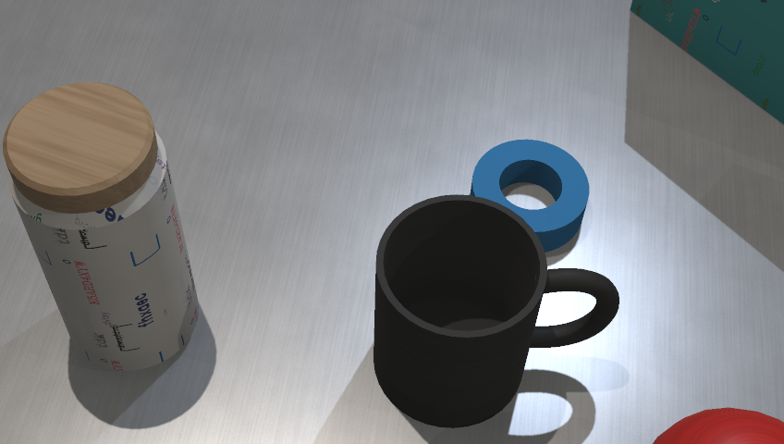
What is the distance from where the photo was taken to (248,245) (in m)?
0.560

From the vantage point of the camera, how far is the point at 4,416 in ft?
1.647

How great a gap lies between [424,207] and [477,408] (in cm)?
9.3

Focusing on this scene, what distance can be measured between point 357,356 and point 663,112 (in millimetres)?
229

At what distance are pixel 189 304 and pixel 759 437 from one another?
0.251 meters

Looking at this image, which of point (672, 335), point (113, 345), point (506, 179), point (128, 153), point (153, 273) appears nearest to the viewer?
point (128, 153)

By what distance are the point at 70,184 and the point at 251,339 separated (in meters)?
0.148

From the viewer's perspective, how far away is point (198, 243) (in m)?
0.560

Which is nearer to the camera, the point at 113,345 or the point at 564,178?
the point at 113,345

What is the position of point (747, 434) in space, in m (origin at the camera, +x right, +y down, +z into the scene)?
(0.136, 0.081, 0.428)

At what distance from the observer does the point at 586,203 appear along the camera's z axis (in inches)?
21.97

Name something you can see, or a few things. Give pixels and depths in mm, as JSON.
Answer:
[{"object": "jar", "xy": [104, 222], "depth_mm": 422}]

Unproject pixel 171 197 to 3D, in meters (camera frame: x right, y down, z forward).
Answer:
(-0.089, -0.010, 0.452)

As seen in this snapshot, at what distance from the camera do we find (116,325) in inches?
18.80

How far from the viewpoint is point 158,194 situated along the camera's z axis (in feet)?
1.427

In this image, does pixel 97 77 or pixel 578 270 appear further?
pixel 97 77

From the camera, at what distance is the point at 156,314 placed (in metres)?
0.483

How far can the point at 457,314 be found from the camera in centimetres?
53.5
